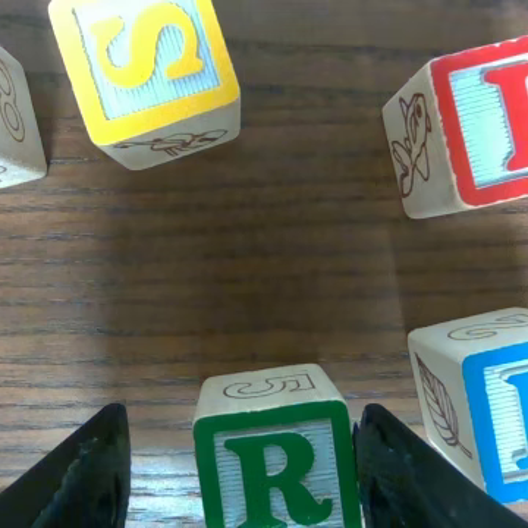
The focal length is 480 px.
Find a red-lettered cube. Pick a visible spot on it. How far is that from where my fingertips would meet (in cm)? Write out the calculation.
Where the fingertips would meet: at (233, 433), depth ~ 9.5 cm
Red-lettered cube: at (490, 118), depth ~ 8.9 cm
Ahead = object depth - fingertip depth = 8.9 - 9.5 = -0.6 cm
Right of the fingertips ~ 4.9 cm
Down from the fingertips ~ -6.1 cm
Total distance = sqrt(ahead**2 + right**2 + down**2) = sqrt((-0.6)**2 + 4.9**2 + (-6.1)**2) = 7.8 cm
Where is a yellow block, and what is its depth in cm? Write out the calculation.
Location: (178, 88)
Opposite edges: (69, 77), (219, 27)
Span in pixels = sqrt((219 - 69)**2 + (77 - 27)**2) = 158 px
True span ~ 3.0 cm
Depth = focal length * true span / span in pixels = 480 * 3.0 / 158 = 9.1 cm
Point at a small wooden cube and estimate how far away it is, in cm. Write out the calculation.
Location: (272, 430)
Opposite edges: (196, 459), (351, 443)
Span in pixels = sqrt((351 - 196)**2 + (459 - 443)**2) = 156 px
True span ~ 2.9 cm
Depth = focal length * true span / span in pixels = 480 * 2.9 / 156 = 8.9 cm
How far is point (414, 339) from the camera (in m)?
0.12
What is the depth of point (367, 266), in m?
0.12
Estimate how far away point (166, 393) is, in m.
0.12
